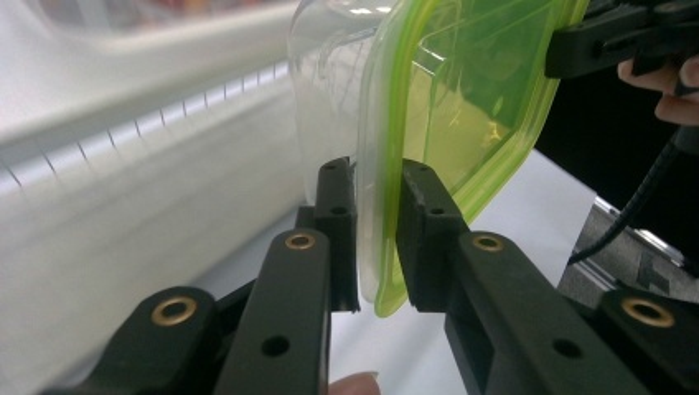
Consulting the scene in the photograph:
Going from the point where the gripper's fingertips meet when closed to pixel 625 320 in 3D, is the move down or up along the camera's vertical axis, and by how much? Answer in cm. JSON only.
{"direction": "down", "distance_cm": 1.8}

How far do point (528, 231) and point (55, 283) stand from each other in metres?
0.473

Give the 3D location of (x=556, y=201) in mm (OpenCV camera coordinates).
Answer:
(281, 5, 484)

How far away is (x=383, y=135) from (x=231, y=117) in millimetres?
338

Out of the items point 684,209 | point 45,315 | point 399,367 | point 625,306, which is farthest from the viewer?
point 684,209

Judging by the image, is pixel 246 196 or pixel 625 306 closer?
pixel 625 306

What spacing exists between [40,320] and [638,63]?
407 mm

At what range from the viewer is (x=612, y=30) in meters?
0.162

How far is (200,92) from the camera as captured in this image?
15.78 inches

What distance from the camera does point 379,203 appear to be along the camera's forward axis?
0.102 meters

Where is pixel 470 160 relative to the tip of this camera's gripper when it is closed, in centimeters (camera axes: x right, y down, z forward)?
(5.8, -2.3, 9.0)

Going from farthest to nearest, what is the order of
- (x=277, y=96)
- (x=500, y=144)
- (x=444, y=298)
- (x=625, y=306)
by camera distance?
1. (x=277, y=96)
2. (x=500, y=144)
3. (x=444, y=298)
4. (x=625, y=306)

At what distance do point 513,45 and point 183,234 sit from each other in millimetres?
280

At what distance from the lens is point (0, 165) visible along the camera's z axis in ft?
0.940

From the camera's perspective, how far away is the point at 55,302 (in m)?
0.253

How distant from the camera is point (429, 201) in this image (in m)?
0.087

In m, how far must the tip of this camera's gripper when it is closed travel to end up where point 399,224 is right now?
0.012

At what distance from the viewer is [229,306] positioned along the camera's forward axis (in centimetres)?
7.0

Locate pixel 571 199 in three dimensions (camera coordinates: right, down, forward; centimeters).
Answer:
(30.8, 0.3, 49.5)

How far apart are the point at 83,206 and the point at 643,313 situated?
36.0cm

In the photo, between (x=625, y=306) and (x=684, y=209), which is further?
(x=684, y=209)

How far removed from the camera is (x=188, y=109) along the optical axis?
386 millimetres

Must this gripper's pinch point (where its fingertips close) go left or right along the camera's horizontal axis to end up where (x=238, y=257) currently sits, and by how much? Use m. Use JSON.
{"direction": "left", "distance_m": 0.110}

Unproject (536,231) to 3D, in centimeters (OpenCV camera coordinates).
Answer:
(23.3, 4.2, 44.4)

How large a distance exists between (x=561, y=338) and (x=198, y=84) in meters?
0.424

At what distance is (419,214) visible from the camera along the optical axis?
0.278 feet

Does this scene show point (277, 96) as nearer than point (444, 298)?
No
